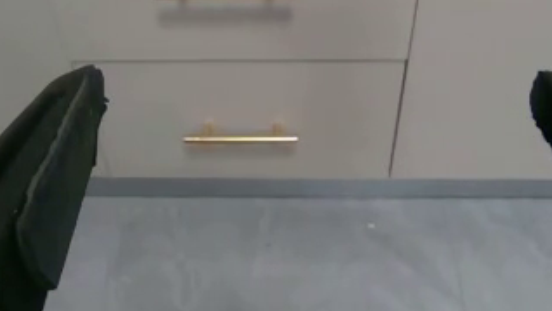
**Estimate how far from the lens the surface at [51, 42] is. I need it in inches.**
Roughly 26.4 in.

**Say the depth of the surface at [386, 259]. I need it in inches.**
30.4 in or so.

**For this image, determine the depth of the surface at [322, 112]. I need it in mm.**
Maybe 738 mm.

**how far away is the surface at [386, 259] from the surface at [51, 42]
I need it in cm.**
Estimated: 50.5 cm.

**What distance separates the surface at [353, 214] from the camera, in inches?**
The surface at [353, 214] sits about 32.2 in away.

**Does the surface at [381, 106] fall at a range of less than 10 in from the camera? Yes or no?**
no

